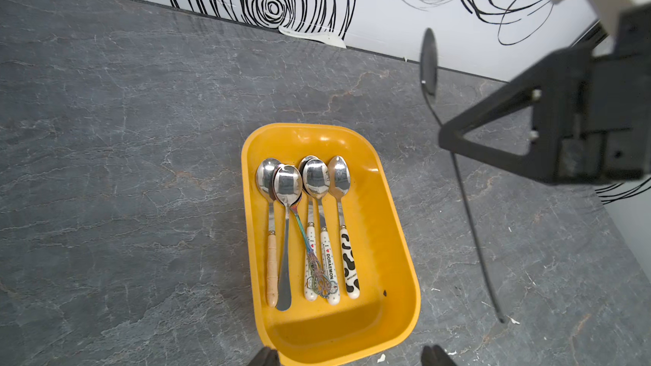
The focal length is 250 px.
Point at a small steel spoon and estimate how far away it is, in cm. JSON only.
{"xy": [287, 179], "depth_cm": 31.9}
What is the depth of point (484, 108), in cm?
16.5
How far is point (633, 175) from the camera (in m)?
0.104
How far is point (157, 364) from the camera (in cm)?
23.0
